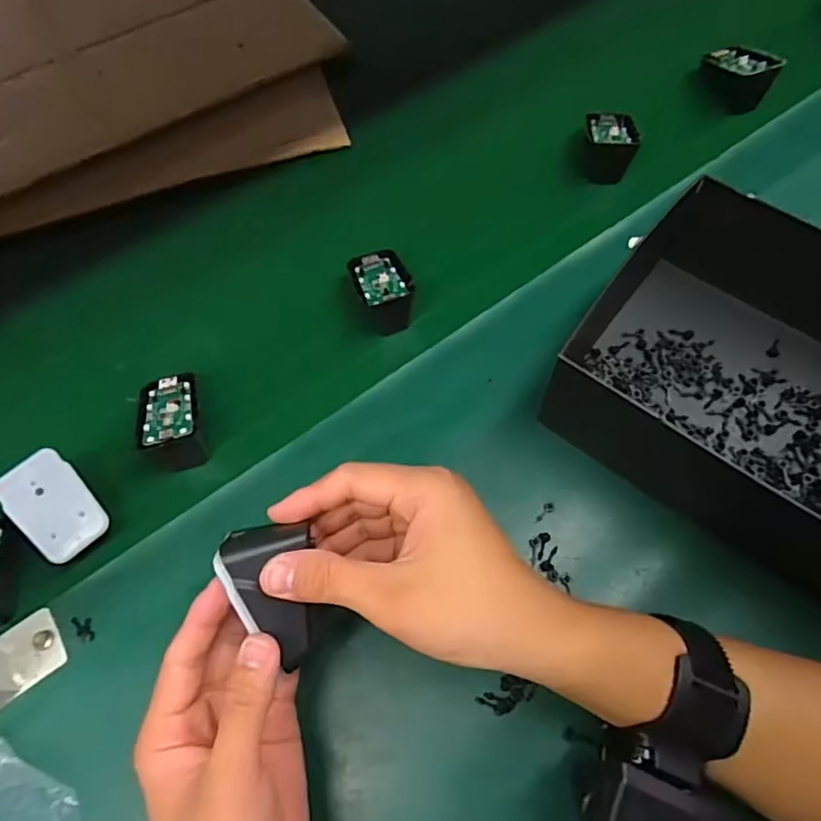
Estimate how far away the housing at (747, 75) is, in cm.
54.7
